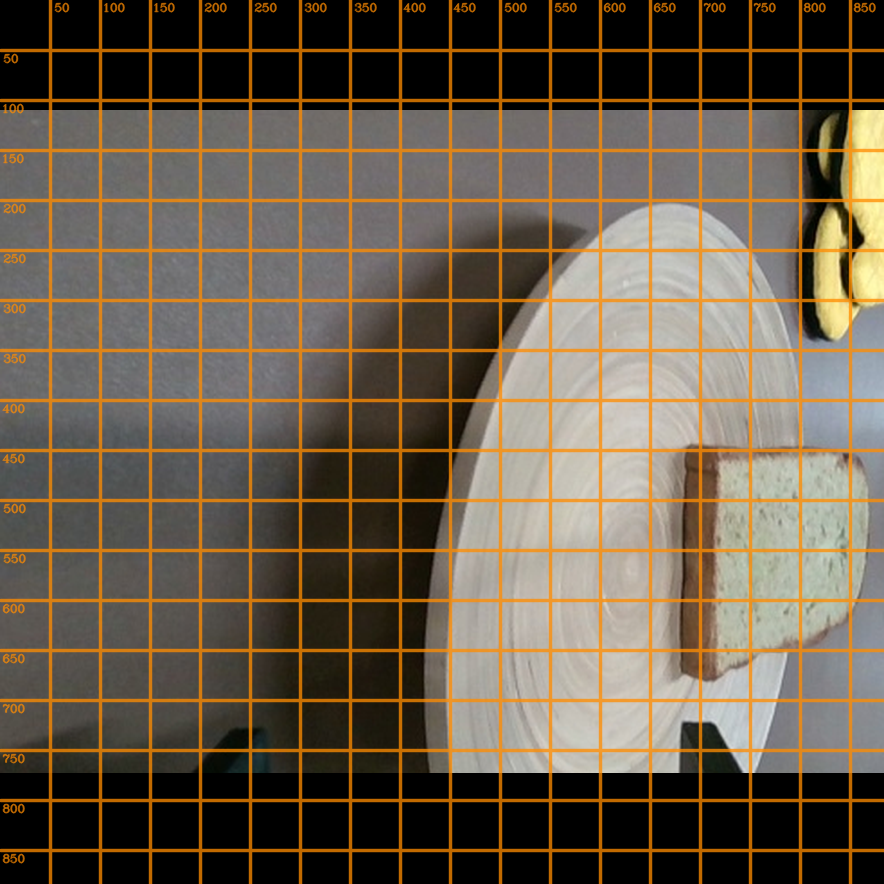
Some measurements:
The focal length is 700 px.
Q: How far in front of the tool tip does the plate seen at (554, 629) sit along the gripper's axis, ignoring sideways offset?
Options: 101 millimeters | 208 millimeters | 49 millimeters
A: 101 millimeters
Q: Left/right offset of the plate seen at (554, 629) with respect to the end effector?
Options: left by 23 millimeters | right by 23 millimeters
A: right by 23 millimeters
